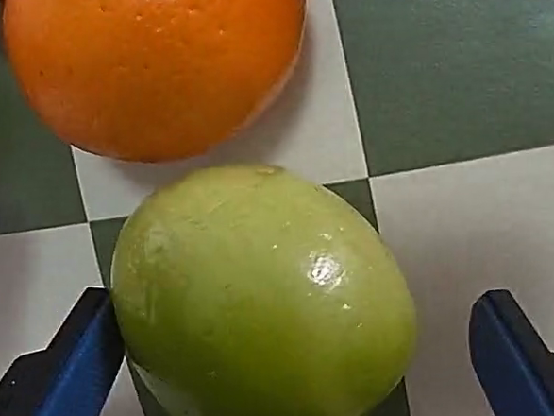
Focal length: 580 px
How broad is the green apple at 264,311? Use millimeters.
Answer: Approximately 57 millimeters.
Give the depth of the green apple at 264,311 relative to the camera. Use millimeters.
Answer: 91 millimeters from the camera.
